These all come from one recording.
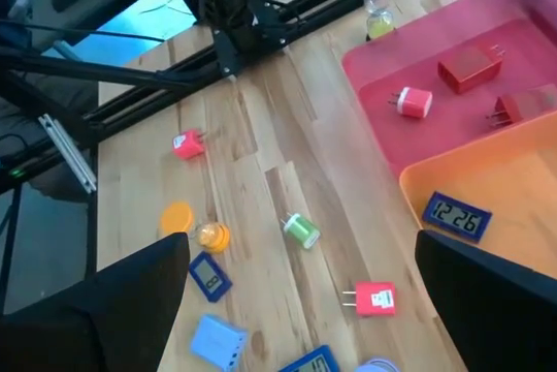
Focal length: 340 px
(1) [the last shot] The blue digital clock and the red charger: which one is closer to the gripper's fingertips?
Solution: The red charger
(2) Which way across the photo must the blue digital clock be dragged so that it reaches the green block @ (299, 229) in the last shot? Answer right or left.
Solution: Left
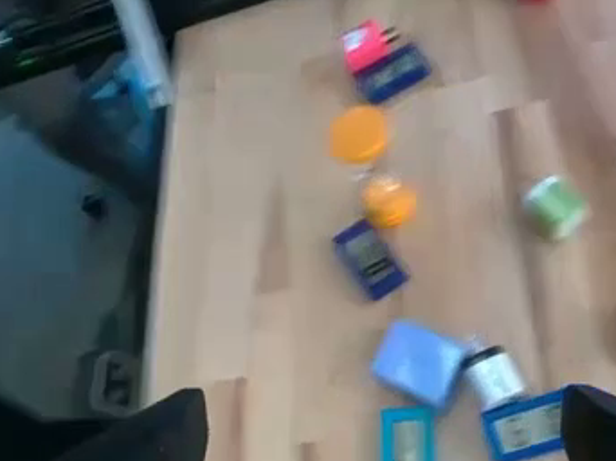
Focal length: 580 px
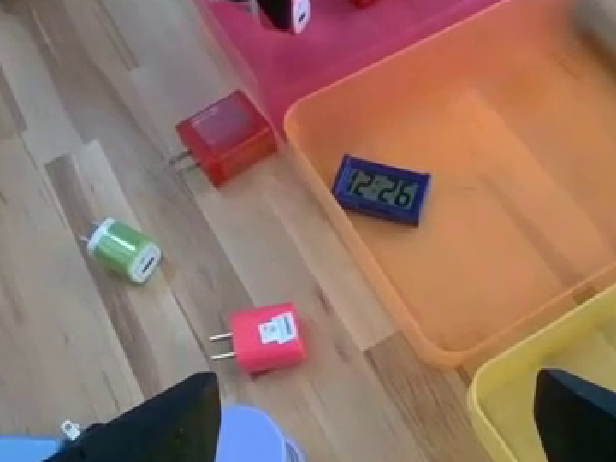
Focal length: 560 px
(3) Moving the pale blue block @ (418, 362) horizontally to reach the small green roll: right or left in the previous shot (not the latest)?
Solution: Right
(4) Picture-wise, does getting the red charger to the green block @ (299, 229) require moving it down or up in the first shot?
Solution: Up
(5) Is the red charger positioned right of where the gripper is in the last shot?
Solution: No
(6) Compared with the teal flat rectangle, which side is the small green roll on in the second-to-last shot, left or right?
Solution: Right
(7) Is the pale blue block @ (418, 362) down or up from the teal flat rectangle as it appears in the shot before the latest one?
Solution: Up
